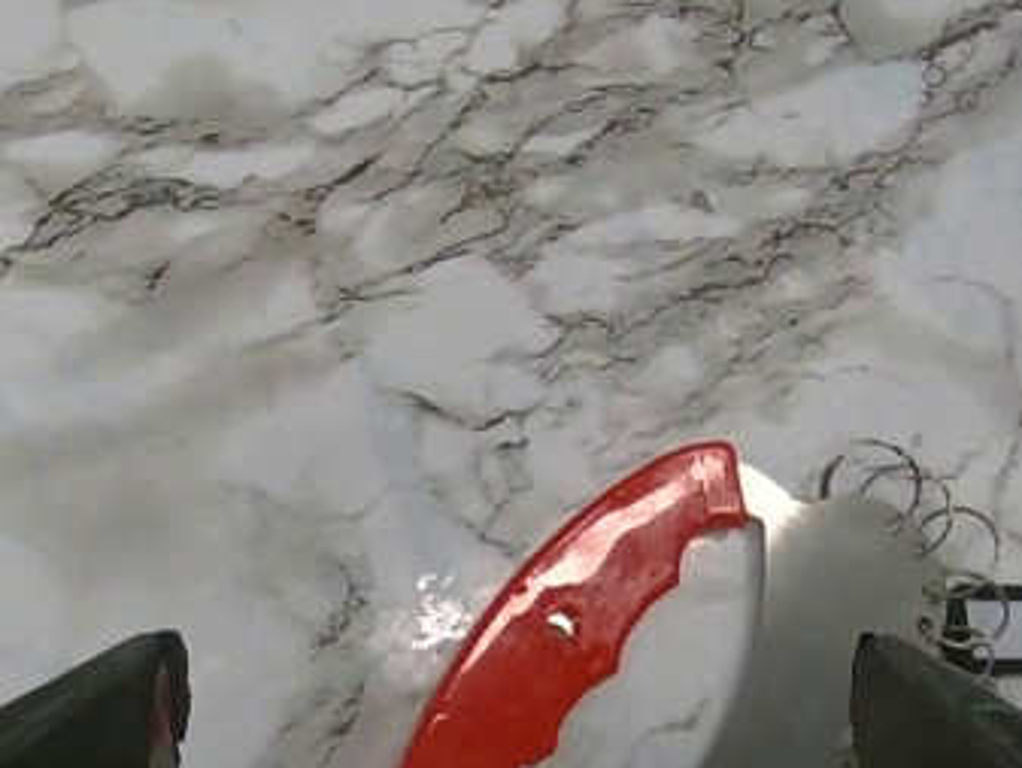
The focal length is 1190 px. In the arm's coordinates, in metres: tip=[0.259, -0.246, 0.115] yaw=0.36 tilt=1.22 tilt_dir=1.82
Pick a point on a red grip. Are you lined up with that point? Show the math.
Red grip: pixel (553, 626)
Spot straight below the gripper: (401, 762)
Offset right in the image ≈ 0.032 m
Offset up in the image ≈ 0.030 m
Image right, in the arm's axes = (cos(yaw), sin(yaw)) = (cos(0.36), sin(0.36)) = (0.936, 0.352)
Image up, in the arm's axes = (-sin(yaw), cos(yaw)) = (-0.352, 0.936)
Move = offset right × image right + offset up × image up = 0.032 × (0.936, 0.352) + 0.030 × (-0.352, 0.936) = (0.019, 0.039) m
Target = tip + move = (0.259, -0.246) + (0.019, 0.039) = (0.278, -0.207) m
Distance to move = √(0.019² + 0.039²) = 0.043 m
Lined up (within 0.02 m)? 0.043 ≥ 0.02, so no
